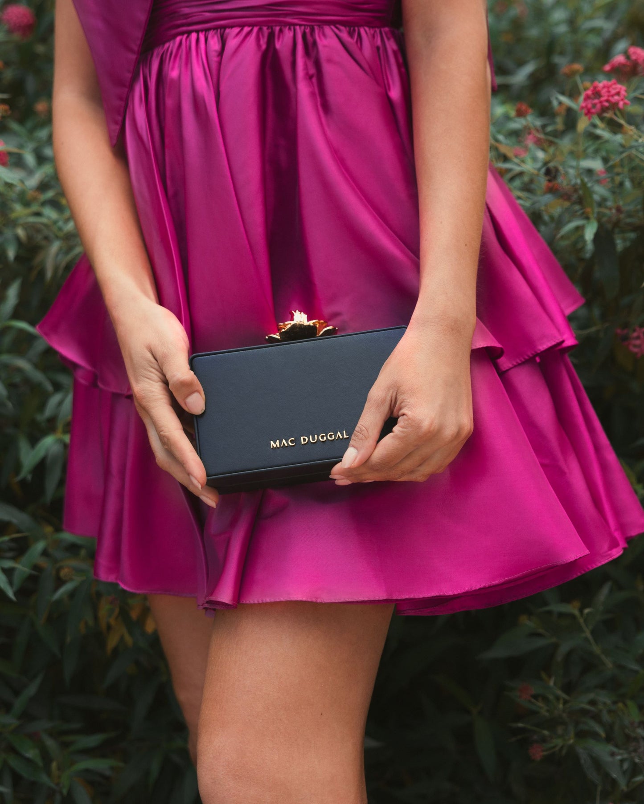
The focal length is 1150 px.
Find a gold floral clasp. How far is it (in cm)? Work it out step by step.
Position in the image: (301, 328)
Edges: (266, 335), (336, 326)
Size in pixels = sqrt((336 - 266)^2 + (335 - 326)^2) = 71 px
Physical size: about 5.6 cm
Depth = focal length * physical size / size in pixels = 1150 * 5.6 / 71 = 90.7 cm
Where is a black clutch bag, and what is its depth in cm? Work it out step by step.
Position in the image: (286, 403)
Edges: (203, 460), (404, 327)
Size in pixels = sqrt((404 - 203)^2 + (460 - 327)^2) = 241 px
Physical size: about 18.7 cm
Depth = focal length * physical size / size in pixels = 1150 * 18.7 / 241 = 89.2 cm
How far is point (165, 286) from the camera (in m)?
1.014
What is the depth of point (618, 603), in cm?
136.1
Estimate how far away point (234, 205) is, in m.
0.971
